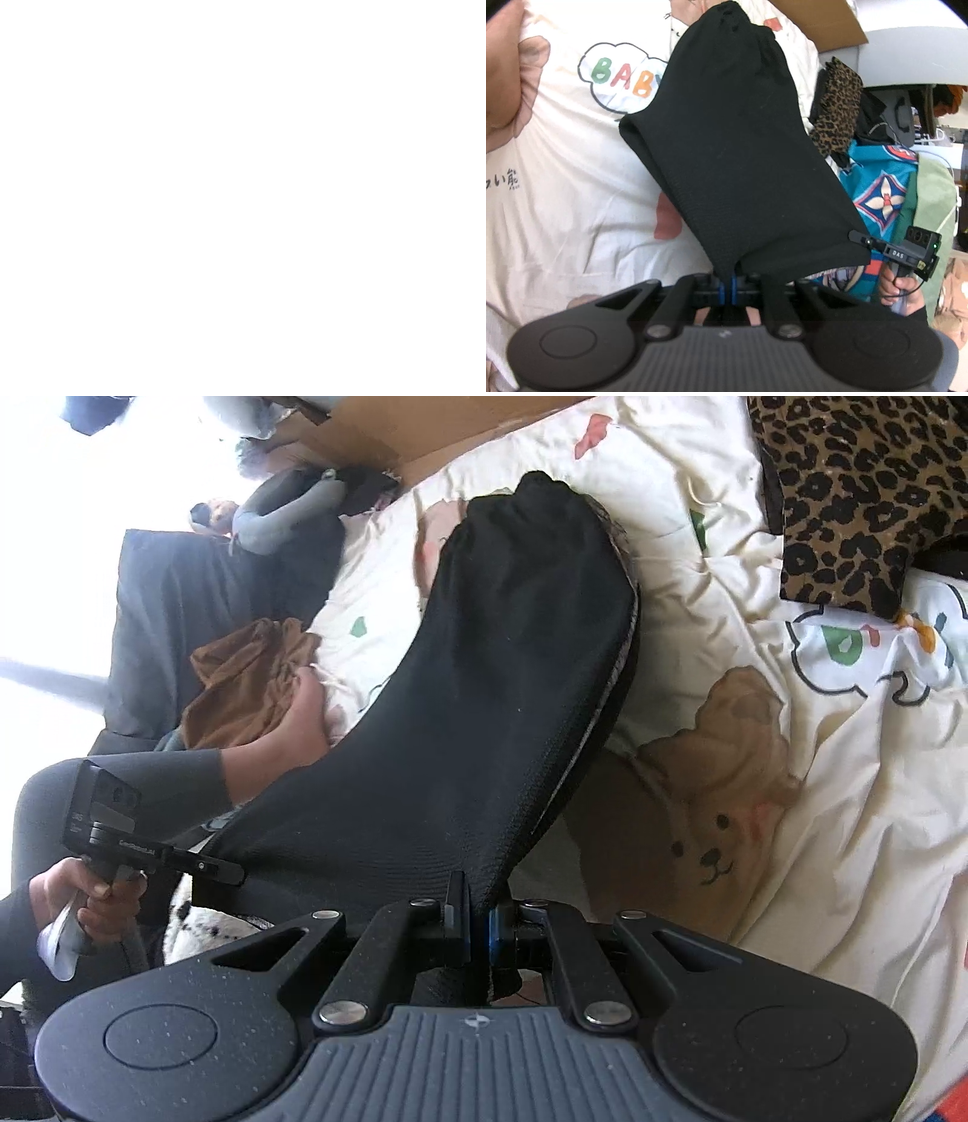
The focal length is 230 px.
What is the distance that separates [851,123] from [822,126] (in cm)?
15.7

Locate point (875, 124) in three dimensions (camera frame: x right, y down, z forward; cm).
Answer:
(61.8, -36.7, 70.8)

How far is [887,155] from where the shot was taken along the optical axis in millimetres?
532

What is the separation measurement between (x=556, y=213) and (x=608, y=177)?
88 mm

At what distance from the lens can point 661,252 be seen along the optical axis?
33.9 cm

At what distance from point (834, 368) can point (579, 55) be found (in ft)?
1.245

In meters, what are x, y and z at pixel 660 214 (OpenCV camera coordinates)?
(-0.097, 0.001, 0.330)

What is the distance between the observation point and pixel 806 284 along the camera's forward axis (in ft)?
0.293

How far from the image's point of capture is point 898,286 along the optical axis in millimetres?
344

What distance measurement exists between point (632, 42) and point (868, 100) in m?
0.823

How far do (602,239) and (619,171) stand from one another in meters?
0.097

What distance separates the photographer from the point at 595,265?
0.887 ft

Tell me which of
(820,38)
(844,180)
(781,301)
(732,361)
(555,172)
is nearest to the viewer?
(732,361)

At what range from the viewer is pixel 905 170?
1.588 feet

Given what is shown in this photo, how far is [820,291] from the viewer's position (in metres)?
0.084

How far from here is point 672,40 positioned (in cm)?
28.4

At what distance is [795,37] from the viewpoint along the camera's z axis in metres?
0.454

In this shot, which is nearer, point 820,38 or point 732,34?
point 732,34

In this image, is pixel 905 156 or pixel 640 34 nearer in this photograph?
pixel 640 34

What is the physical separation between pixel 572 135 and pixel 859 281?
726mm

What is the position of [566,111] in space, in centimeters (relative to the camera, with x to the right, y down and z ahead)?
(-20.5, -13.3, 21.4)

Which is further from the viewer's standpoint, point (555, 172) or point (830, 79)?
point (830, 79)

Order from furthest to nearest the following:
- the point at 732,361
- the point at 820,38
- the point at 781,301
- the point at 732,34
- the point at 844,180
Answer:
1. the point at 844,180
2. the point at 820,38
3. the point at 732,34
4. the point at 781,301
5. the point at 732,361
